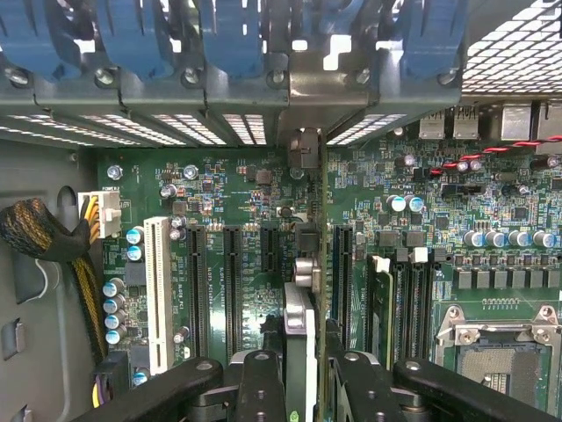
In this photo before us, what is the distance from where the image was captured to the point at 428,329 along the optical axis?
200 millimetres

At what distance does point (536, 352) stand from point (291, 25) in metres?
0.23

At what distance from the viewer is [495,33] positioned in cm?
9.4

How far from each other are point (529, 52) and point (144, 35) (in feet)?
0.37

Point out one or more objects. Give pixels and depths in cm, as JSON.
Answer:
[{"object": "motherboard", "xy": [492, 254], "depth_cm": 19.9}, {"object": "gpu", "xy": [321, 264], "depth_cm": 13.4}]

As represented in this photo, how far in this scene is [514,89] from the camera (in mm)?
149

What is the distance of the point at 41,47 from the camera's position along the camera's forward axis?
6.9 centimetres

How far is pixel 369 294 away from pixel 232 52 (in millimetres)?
160

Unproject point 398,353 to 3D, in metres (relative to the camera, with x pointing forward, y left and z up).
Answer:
(0.202, -0.069, -0.081)

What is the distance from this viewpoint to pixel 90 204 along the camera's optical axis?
0.539ft

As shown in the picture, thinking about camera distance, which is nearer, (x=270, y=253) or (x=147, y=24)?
(x=147, y=24)

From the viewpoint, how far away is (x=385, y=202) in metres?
0.20

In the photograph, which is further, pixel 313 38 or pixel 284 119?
pixel 284 119

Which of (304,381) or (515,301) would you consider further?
(515,301)

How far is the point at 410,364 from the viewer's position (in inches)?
3.91

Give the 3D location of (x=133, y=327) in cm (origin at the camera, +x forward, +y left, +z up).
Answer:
(19.8, 8.5, -6.5)

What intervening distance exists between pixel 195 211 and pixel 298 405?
0.11 m

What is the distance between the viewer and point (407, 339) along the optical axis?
0.20 meters
